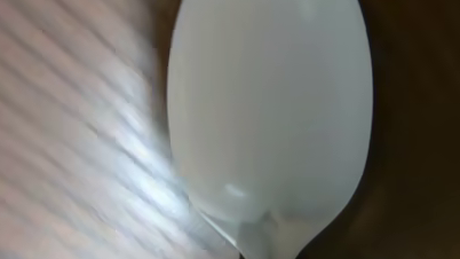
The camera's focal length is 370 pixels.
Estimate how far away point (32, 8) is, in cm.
6.2
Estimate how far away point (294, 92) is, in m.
0.065
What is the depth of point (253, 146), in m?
0.071
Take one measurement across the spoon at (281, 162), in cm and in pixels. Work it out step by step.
Physical span ≈ 3.7 cm
Edge pixels: (175, 162), (364, 162)
Apparent span = 364 - 175 = 189 px
